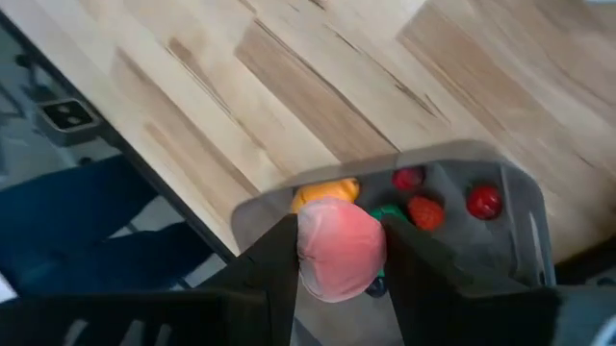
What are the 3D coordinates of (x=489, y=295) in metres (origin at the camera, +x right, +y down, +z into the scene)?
(0.030, 0.021, 0.052)

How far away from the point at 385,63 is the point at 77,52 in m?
0.351

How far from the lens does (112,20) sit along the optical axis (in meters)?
0.317

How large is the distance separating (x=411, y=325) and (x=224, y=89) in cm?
26.6

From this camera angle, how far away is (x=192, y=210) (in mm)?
368

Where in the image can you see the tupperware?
[525,208]

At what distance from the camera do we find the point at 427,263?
0.069 meters

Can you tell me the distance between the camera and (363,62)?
9.20 inches

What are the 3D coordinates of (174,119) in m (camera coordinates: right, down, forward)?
(-0.148, -0.057, 0.330)

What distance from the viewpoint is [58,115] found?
1.108 ft

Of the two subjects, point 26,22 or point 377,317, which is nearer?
point 377,317

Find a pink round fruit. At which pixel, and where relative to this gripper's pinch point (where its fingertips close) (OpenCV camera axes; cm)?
[339,252], offset (-0.3, 0.4, -2.0)

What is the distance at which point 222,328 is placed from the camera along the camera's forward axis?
40mm

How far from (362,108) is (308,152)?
0.063 metres

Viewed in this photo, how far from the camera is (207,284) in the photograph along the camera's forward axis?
6.1 centimetres

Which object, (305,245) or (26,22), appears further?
(26,22)

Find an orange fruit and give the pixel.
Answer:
(322, 192)

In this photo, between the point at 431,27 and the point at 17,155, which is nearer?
the point at 431,27

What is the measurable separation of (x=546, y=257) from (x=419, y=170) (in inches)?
3.79

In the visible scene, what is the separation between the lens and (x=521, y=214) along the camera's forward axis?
227 millimetres
